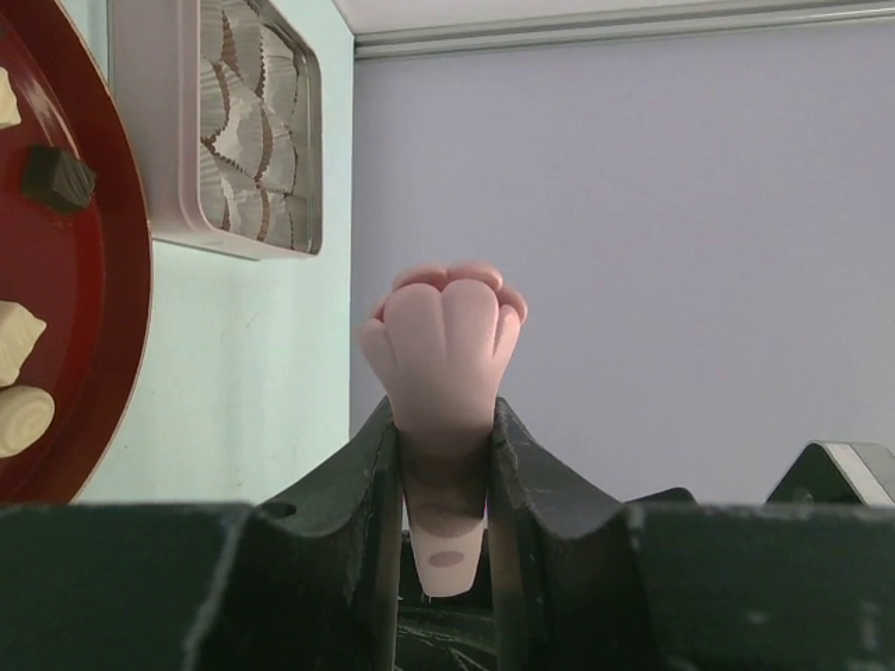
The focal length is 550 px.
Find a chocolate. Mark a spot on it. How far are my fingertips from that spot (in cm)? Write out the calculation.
Where the fingertips would meet: at (445, 404), depth ≈ 14.9 cm
Chocolate: at (58, 181), depth ≈ 26.5 cm
Ahead = object depth - fingertip depth = 26.5 - 14.9 = 11.6 cm
Right of the fingertips ≈ -19.2 cm
Down from the fingertips ≈ -9.6 cm
Total distance = √(ahead² + right² + down²) = √(11.6² + (-19.2)² + (-9.6)²) = 24.4 cm
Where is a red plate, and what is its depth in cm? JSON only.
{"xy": [79, 271], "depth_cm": 29.5}
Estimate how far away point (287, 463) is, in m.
0.55
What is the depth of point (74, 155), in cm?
29.1
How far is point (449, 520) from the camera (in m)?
0.13
